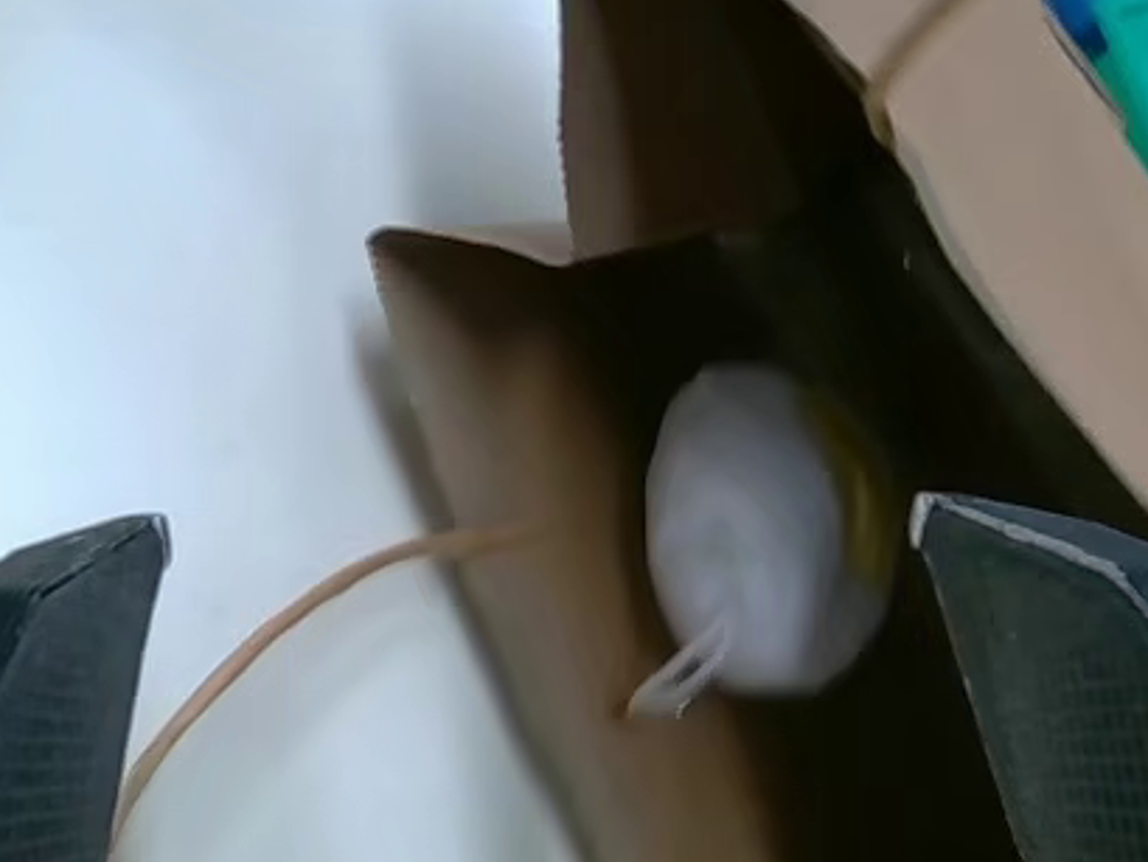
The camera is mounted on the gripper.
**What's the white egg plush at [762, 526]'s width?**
5 cm

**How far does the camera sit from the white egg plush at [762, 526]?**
21 cm

